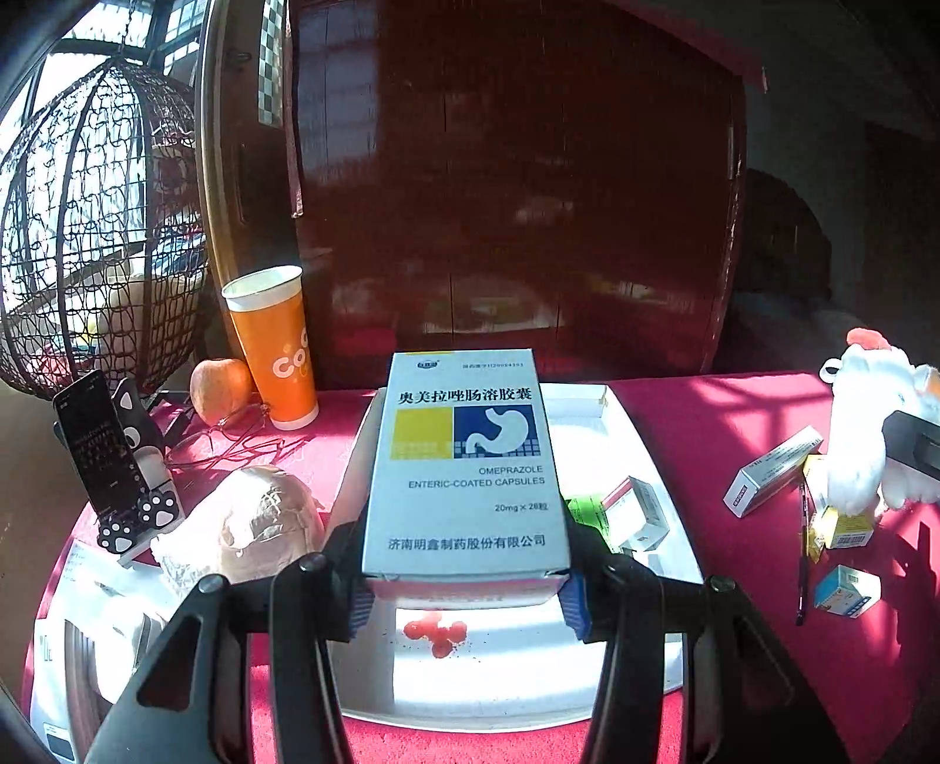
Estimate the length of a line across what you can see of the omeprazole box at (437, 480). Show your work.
Actual size ≈ 5.1 cm
Edges: (368, 482), (558, 477)
Size in pixels = sqrt((558 - 368)^2 + (482 - 477)^2) = 190 px
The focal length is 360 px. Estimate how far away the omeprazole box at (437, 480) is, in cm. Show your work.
Distance = focal length * actual size / size in pixels = 360 * 5.1 / 190 = 9.7 cm
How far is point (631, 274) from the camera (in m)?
0.383
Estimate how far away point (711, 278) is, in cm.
38.2
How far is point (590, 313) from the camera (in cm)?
41.1
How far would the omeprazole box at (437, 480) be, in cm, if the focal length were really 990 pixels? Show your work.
Distance = focal length * actual size / size in pixels = 990 * 5.1 / 190 = 26.6 cm
